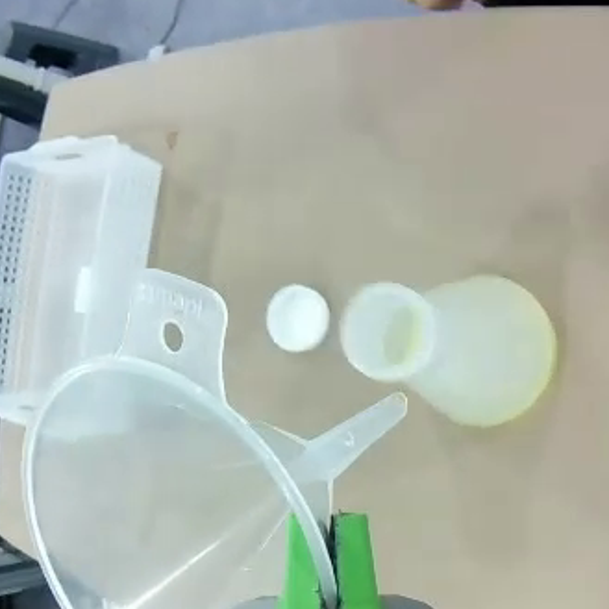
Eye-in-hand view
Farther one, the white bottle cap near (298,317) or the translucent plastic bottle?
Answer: white bottle cap
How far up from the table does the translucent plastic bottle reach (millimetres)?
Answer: 164
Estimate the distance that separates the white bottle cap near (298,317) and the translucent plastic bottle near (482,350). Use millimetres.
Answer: 219
